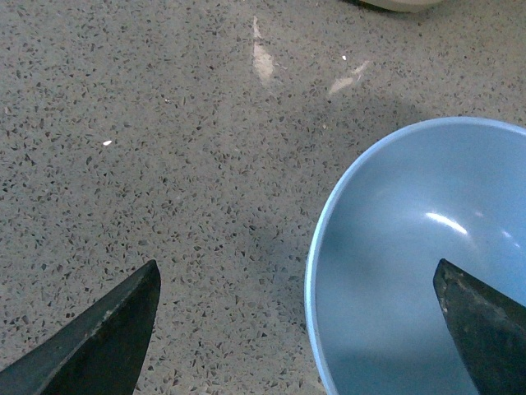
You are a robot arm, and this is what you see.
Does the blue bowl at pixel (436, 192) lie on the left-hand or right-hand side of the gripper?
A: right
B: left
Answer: A
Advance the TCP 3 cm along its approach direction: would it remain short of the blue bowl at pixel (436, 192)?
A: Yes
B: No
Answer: A
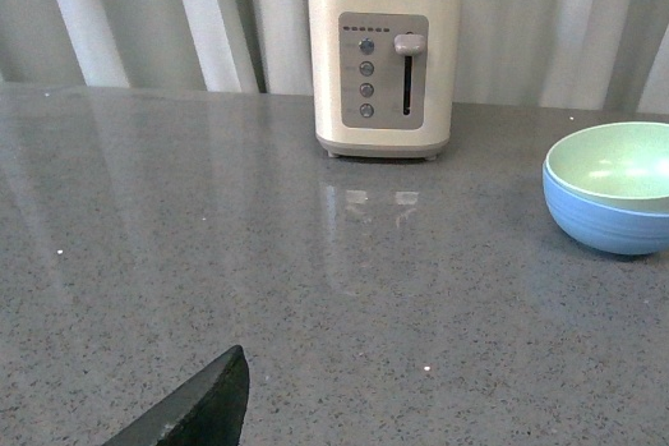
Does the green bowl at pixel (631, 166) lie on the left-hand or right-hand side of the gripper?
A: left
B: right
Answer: B
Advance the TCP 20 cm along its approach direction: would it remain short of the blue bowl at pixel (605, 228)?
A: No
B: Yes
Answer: B
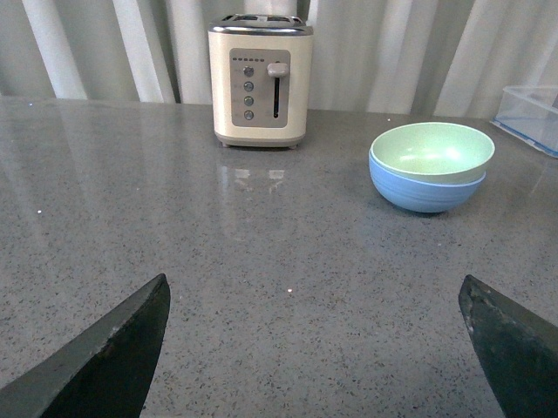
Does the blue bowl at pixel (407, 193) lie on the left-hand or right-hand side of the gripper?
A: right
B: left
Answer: A
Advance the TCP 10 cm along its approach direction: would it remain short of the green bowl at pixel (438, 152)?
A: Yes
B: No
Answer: A
